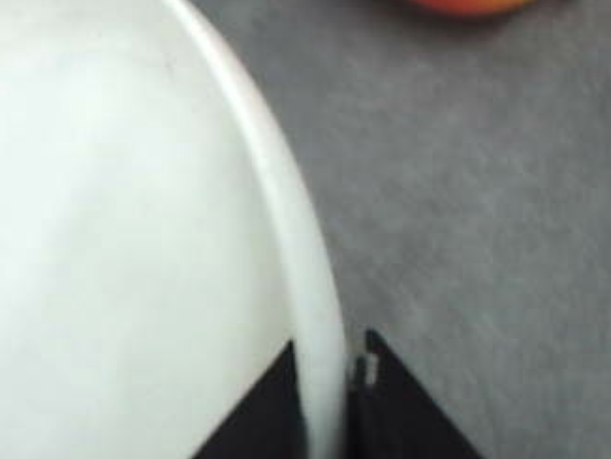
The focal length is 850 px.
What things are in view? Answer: A large white dish with a raised rim, part of a reddish-orange object, a grey surface and the dark gripper tips.
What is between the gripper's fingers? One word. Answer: Rim
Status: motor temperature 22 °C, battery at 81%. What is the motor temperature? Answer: 22 °C
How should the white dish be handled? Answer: Grip the rim gently and keep it level.
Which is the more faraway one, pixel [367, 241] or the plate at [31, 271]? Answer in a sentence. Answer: Out of pixel [367, 241] and the plate at [31, 271], the one further from the camera is pixel [367, 241].
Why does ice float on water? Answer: Ice floats because water expands as it freezes, making it less dense than liquid water.
